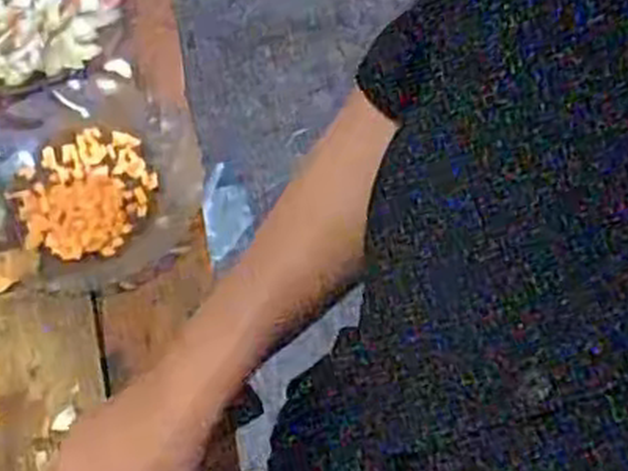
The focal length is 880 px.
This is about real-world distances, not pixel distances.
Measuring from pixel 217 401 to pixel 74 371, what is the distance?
0.175m

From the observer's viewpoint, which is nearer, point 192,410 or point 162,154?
point 192,410

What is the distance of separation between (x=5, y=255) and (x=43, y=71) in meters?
0.160

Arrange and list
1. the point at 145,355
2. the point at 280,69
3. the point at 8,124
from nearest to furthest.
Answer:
1. the point at 145,355
2. the point at 8,124
3. the point at 280,69

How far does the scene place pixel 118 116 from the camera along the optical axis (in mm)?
687

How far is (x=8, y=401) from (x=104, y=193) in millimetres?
170

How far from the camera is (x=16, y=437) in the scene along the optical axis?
571mm

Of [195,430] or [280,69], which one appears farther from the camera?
[280,69]

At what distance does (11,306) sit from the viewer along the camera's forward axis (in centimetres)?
61.2

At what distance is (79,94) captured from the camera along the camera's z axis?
2.222 ft

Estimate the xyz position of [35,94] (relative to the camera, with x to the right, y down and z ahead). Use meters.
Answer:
(-0.223, -0.112, 0.677)

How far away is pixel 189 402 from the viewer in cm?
45.9

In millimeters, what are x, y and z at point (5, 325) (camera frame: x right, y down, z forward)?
(-218, 64, 606)

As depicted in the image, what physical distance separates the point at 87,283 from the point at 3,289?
0.203 ft

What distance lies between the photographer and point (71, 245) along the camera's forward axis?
0.640 metres

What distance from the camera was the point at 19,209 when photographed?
65.7 cm

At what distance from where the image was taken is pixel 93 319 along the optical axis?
0.609m

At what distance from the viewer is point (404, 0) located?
6.236 feet

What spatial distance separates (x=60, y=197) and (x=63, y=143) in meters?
0.047

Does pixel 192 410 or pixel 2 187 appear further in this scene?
pixel 2 187

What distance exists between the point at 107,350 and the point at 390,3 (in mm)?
1423

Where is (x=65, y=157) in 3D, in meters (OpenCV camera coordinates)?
(-0.197, -0.061, 0.676)

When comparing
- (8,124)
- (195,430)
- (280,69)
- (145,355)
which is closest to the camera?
(195,430)
